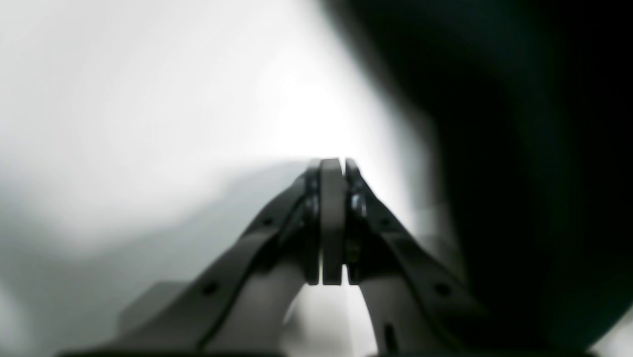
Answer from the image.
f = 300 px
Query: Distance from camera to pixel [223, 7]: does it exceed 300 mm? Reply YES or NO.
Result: NO
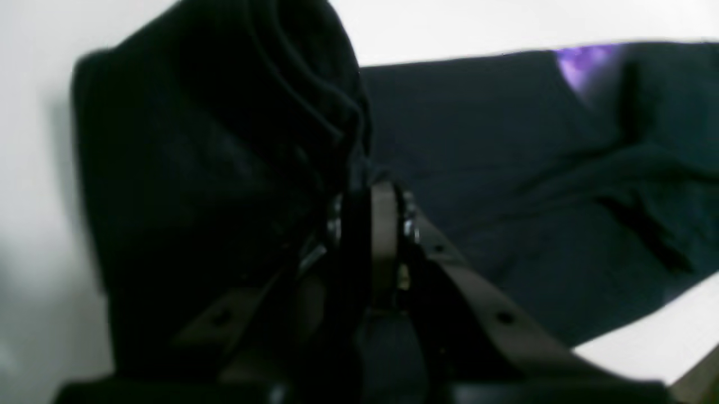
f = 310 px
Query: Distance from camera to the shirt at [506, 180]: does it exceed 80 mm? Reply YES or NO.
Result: YES
